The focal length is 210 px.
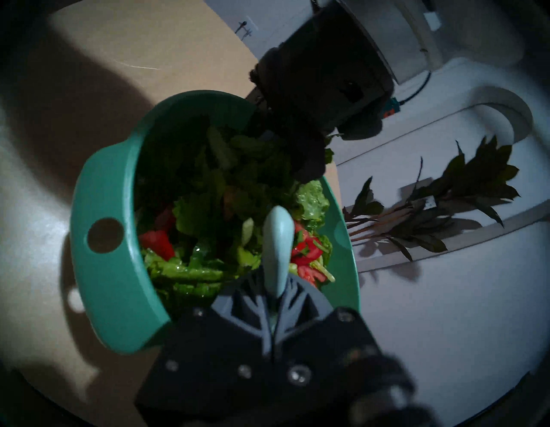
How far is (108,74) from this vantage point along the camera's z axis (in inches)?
6.06

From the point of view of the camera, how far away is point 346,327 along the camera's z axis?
6.6cm

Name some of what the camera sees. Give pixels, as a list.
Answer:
- pale mint spoon (277, 238)

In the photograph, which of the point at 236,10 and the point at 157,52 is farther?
the point at 236,10

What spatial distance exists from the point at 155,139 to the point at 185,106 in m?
0.028

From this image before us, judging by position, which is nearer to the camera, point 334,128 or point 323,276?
point 334,128

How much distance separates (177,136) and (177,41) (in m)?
0.216

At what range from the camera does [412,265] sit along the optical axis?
1327 millimetres

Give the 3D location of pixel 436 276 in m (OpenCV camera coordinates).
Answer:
(1.040, 0.392, 1.188)

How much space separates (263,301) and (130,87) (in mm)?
218

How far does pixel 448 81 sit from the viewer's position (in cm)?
164.7

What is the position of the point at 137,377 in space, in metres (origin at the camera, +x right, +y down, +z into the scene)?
(-0.084, 0.101, 0.107)

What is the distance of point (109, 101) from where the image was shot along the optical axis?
15.0 cm

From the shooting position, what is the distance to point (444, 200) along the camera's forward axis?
1097 millimetres

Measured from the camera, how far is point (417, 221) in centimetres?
117.6

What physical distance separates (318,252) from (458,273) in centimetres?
145.2

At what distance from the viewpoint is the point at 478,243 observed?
109.4 centimetres

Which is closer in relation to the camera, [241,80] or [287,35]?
[241,80]
